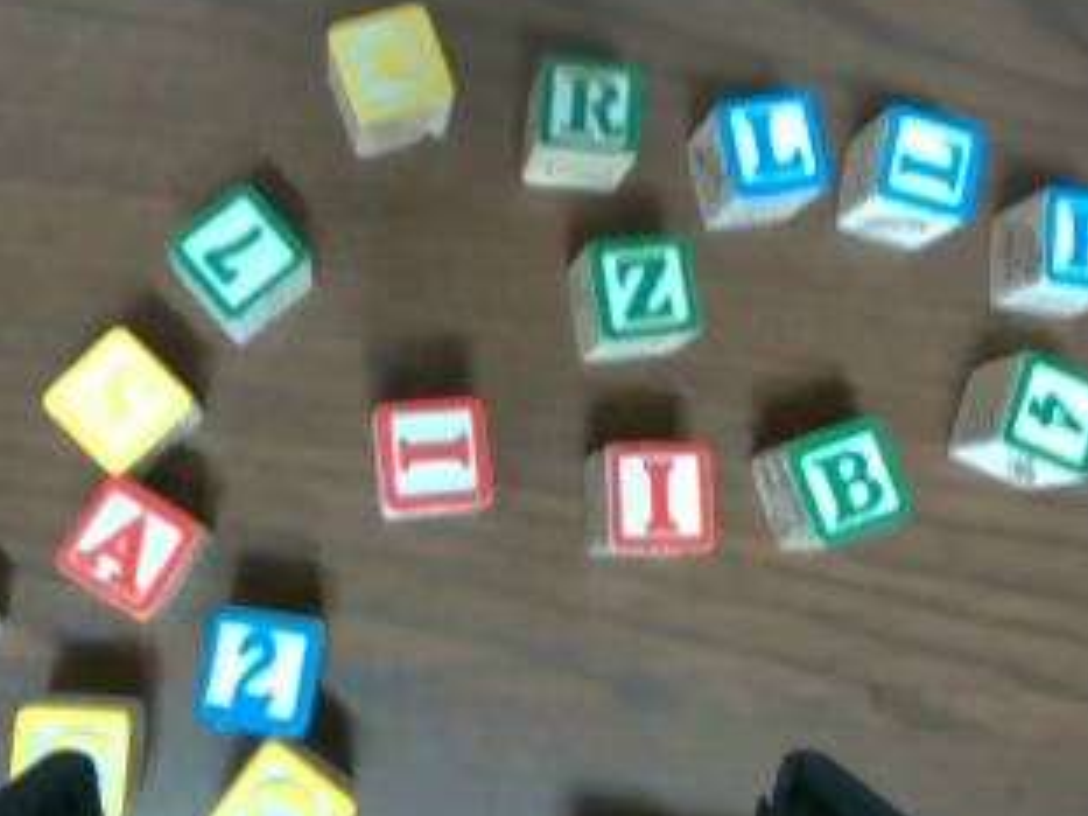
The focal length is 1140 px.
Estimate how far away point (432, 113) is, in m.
0.338
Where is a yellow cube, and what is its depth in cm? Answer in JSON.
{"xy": [124, 408], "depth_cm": 31.1}
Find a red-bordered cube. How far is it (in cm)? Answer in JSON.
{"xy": [131, 548], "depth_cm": 30.5}
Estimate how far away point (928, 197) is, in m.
0.338
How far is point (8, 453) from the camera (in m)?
0.335
